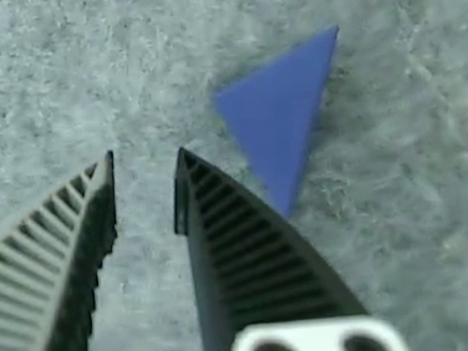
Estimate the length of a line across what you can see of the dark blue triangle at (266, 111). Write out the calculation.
Actual span: about 3.4 cm
Edge pixels: (215, 98), (316, 124)
Apparent span = sqrt((316 - 215)^2 + (124 - 98)^2) = 104 px
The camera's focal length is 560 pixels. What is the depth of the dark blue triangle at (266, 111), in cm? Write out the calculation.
Depth = focal length * actual span / apparent span = 560 * 3.4 / 104 = 18.3 cm
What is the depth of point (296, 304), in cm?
8.6
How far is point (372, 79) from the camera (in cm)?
19.7
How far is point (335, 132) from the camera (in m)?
0.19
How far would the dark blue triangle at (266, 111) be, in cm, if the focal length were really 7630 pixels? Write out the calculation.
Depth = focal length * actual span / apparent span = 7630 * 3.4 / 104 = 249.4 cm
